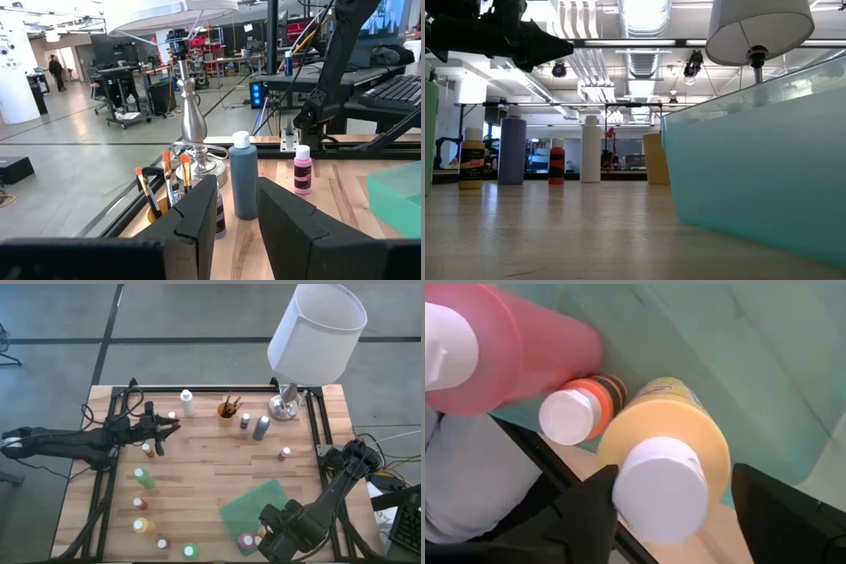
Question: How much space is there between your fingertips and the yellow-orange bottle at <669, 429>, in inches? Reply in plain English.
Answer: The Euclidean distance from the gripper fingertips to the yellow-orange bottle at <669, 429> is 0.8 inches.

Question: Give the horizontal offset in the image from the fingertips to the small orange bottle at <582, 406>. Use inches. Reply in plain English.
Answer: The lateral offset of the small orange bottle at <582, 406> from the gripper fingertips is 1.7 inches left.

Question: Lateral shift needed to align the end effector with the pink bottle at <511, 348>, in inches? Reply in plain English.
Answer: The off-center distance of the pink bottle at <511, 348> from the gripper centerline is 2.4 inches left.

